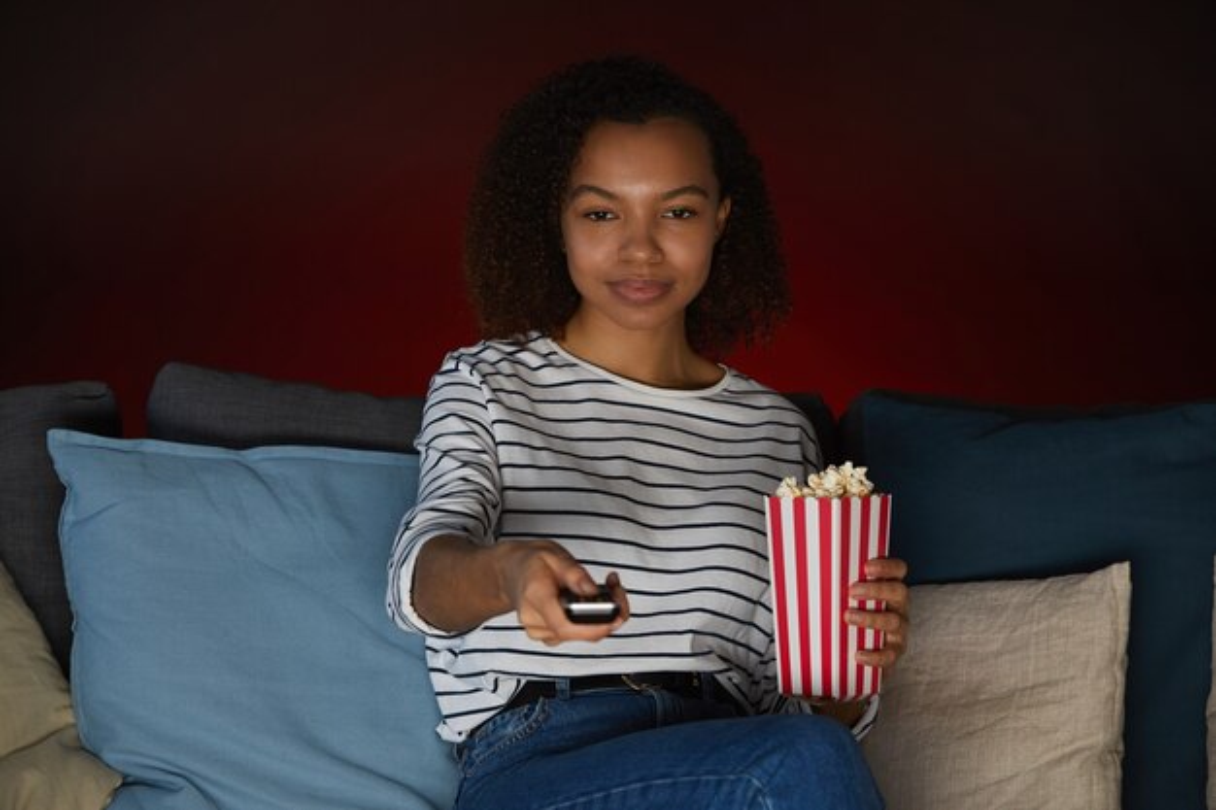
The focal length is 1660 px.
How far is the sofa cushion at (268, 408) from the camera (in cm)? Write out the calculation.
Opposite edges: (147, 399), (417, 434)
Physical span ≈ 38.3 cm
Span in the image = √((417 − 147)² + (434 − 399)²) = 272 px
Depth = focal length × physical span ÷ span in the image = 1660 × 38.3 ÷ 272 = 233.7 cm
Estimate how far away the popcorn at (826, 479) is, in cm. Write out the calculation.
Opposite edges: (775, 491), (874, 486)
Physical span ≈ 10.0 cm
Span in the image = √((874 − 775)² + (491 − 486)²) = 99 px
Depth = focal length × physical span ÷ span in the image = 1660 × 10.0 ÷ 99 = 167.7 cm
